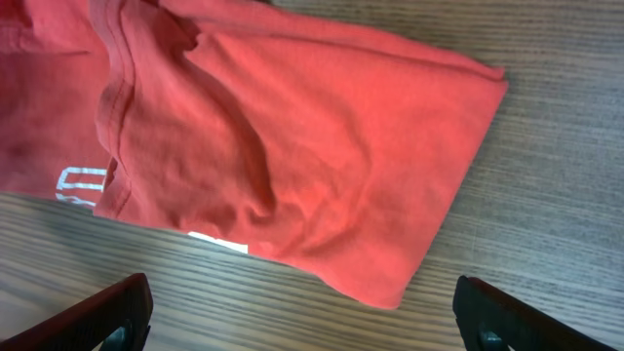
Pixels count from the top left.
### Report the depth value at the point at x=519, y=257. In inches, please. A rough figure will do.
approx. 8 in

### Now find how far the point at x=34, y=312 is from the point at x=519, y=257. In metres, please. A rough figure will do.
approx. 0.46 m

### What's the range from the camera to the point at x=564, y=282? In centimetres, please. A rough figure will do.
approx. 20 cm

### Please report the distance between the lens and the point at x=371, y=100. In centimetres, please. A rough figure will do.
approx. 17 cm

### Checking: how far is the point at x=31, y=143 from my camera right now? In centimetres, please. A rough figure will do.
approx. 23 cm

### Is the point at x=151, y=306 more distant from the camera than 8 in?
nope

